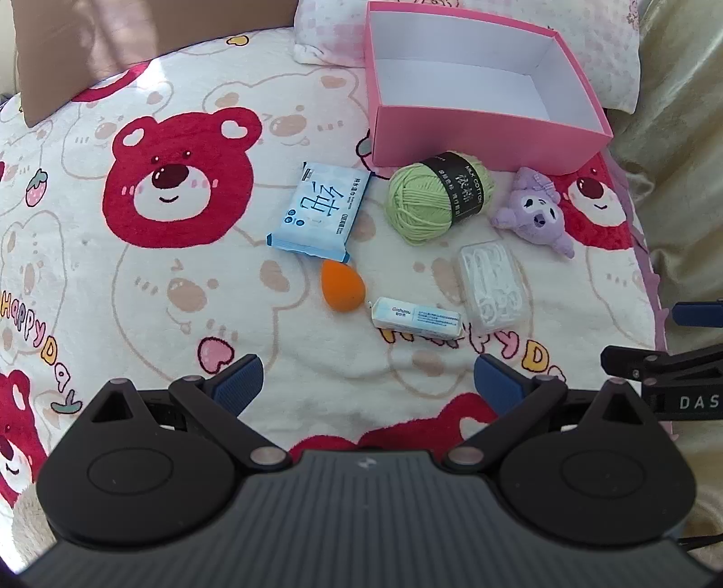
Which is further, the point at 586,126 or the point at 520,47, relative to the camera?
the point at 520,47

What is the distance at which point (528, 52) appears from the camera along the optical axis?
0.39 m

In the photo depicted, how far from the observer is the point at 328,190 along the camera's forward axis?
0.35 metres

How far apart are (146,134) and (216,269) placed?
263mm

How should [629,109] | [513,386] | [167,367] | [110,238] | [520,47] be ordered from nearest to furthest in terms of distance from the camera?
[513,386] → [167,367] → [110,238] → [520,47] → [629,109]

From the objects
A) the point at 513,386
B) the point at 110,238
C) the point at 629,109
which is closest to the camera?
the point at 513,386

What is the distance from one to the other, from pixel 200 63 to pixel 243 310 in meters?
0.42

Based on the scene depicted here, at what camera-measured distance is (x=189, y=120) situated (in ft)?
1.28

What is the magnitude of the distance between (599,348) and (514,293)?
0.481ft

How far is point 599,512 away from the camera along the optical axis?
0.04 metres

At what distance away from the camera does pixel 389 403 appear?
1.002ft

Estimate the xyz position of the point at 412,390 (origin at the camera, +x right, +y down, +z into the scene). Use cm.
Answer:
(4.6, 10.7, 31.1)

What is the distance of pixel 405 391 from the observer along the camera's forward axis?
31.0 centimetres

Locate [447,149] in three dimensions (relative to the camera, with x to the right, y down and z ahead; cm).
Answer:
(9.1, -14.3, 34.6)

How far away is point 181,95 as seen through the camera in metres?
0.40

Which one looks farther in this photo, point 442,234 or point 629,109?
point 629,109

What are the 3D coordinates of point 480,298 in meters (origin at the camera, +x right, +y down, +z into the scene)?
(0.114, 0.019, 0.321)

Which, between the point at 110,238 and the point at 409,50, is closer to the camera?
the point at 110,238

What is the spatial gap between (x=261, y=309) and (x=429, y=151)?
0.25m

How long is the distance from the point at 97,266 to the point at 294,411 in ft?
0.98

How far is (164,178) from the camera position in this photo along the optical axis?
14.27 inches

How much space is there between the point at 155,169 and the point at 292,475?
444mm

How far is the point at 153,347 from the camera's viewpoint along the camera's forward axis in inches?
11.61
